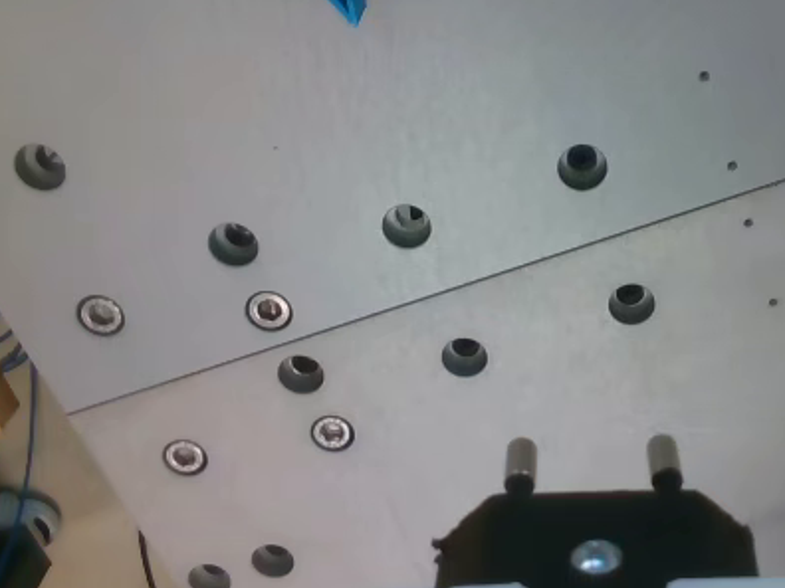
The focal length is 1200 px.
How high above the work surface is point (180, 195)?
about 0 mm
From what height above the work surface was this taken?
about 418 mm
